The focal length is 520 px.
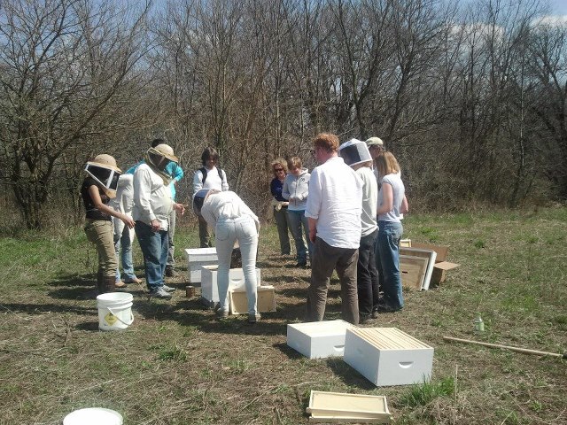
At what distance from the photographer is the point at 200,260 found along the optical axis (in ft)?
22.2

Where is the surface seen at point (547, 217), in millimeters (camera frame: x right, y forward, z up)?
(7923, 15633, -146)

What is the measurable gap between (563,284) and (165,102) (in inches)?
437

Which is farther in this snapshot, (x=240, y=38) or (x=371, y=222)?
(x=240, y=38)

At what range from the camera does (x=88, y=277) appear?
7.60 m

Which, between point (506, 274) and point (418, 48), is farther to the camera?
point (418, 48)

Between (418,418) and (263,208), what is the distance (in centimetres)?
1042

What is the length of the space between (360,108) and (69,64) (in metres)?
9.46

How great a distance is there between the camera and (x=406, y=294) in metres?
6.81

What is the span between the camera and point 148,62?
50.0 feet

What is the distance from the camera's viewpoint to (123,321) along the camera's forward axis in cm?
525

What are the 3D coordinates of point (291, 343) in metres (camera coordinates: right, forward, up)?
(0.08, 4.75, -1.20)

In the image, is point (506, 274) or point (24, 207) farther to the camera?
point (24, 207)

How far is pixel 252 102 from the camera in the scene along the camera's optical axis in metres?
13.2

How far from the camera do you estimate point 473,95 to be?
2138 centimetres

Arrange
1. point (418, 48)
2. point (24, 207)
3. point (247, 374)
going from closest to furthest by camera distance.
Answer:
point (247, 374) < point (24, 207) < point (418, 48)

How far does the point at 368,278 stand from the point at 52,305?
3.73 meters

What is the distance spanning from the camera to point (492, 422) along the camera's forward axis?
11.2ft

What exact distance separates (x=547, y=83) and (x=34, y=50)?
22.6m

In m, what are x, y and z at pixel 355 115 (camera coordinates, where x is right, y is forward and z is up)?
(2.46, 17.75, 3.31)

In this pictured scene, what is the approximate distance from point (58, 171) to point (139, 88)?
277 cm

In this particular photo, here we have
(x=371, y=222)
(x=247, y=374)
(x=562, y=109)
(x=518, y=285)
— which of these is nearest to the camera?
(x=247, y=374)

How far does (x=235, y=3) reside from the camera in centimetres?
1341
